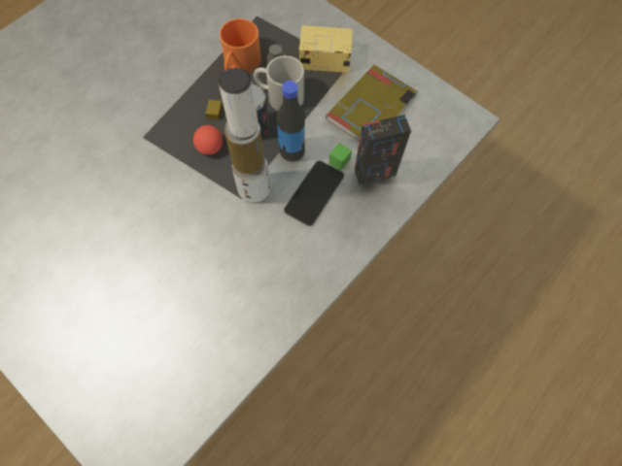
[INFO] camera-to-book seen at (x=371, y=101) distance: 1.233 m
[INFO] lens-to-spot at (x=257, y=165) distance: 1.022 m
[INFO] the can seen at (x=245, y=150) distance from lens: 0.957 m
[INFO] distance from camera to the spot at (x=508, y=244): 1.972 m
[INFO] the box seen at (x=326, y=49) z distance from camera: 1.224 m
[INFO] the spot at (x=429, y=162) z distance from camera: 1.189 m
